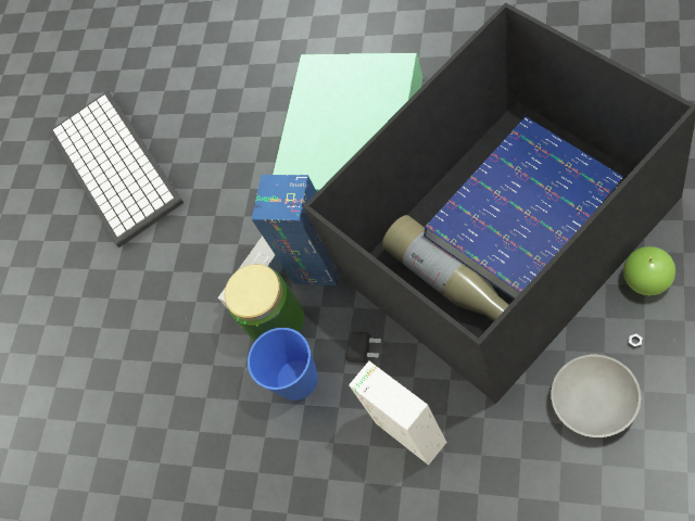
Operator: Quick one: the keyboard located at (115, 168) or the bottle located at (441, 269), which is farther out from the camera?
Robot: keyboard
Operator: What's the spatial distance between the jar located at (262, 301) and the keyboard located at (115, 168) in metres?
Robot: 0.46
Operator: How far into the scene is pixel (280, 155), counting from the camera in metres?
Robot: 1.42
